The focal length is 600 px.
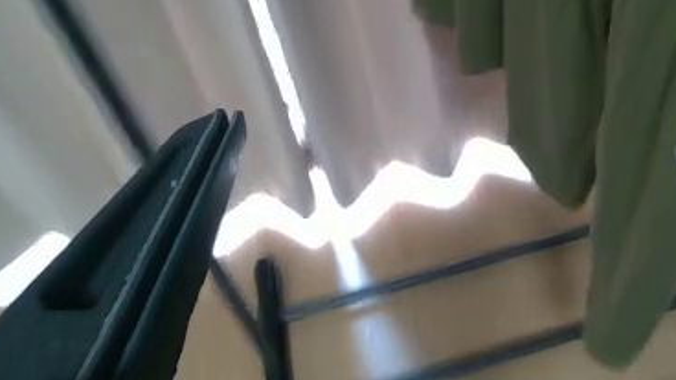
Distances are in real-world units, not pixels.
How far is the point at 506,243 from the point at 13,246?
0.831 meters

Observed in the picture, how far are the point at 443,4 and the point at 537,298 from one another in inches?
19.55

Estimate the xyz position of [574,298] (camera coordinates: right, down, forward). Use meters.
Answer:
(0.355, 0.162, 0.879)

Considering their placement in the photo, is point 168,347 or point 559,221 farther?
point 559,221

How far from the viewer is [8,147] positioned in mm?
933

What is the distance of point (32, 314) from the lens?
10.9cm

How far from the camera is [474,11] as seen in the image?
53.7cm

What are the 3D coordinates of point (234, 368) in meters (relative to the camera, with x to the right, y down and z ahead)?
(-0.148, 0.261, 0.938)

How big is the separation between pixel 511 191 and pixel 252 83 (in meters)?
0.476

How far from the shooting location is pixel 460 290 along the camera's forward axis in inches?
36.59

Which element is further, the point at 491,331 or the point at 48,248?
the point at 48,248

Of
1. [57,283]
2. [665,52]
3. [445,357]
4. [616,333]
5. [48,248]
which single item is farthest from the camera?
[48,248]

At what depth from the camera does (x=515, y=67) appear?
53.8 cm

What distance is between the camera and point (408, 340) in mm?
900

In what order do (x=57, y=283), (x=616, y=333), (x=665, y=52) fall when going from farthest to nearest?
(x=616, y=333)
(x=665, y=52)
(x=57, y=283)

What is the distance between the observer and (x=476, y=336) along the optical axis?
87.7cm

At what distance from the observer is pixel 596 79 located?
0.482 m

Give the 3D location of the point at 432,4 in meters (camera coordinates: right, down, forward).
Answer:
(0.100, -0.195, 0.615)

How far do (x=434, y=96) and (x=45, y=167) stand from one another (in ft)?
1.963

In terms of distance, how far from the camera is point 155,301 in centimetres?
11.5

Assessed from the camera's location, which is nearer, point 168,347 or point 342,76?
point 168,347

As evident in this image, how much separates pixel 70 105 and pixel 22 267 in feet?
1.249

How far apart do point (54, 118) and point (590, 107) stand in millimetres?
740
